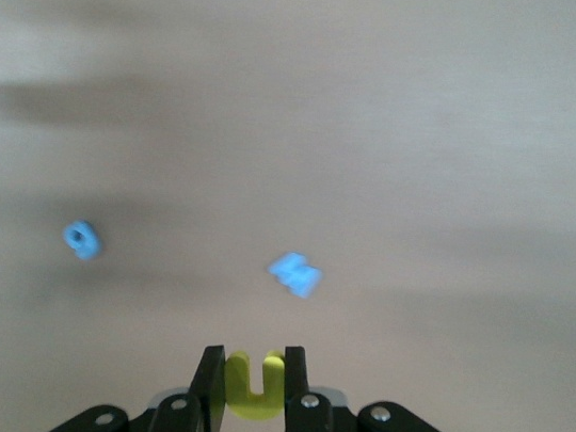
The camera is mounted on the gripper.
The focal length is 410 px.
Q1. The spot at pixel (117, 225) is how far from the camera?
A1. About 398 mm.

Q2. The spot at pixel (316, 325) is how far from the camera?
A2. About 416 mm.

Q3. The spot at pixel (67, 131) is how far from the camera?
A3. About 385 mm.

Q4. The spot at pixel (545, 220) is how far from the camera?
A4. About 403 mm.

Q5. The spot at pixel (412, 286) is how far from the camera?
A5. About 411 mm.

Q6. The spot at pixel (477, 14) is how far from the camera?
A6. About 375 mm.

